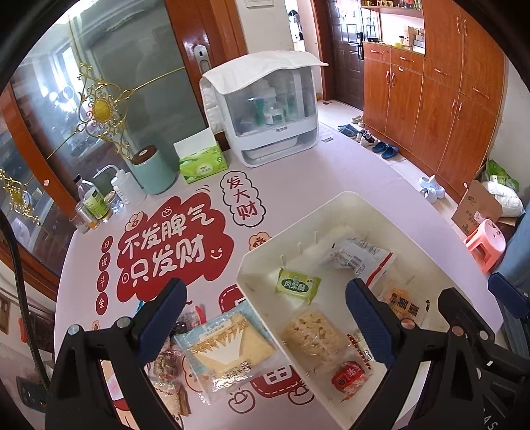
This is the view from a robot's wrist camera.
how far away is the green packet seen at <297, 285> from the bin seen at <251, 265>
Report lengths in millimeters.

Roughly 82mm

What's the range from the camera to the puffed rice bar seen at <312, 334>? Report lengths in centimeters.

Roughly 24.8cm

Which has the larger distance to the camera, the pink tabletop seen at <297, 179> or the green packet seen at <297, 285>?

The pink tabletop

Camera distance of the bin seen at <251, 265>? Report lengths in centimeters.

Roughly 30.8cm

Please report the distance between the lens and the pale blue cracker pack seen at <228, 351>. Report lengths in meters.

Roughly 0.254m

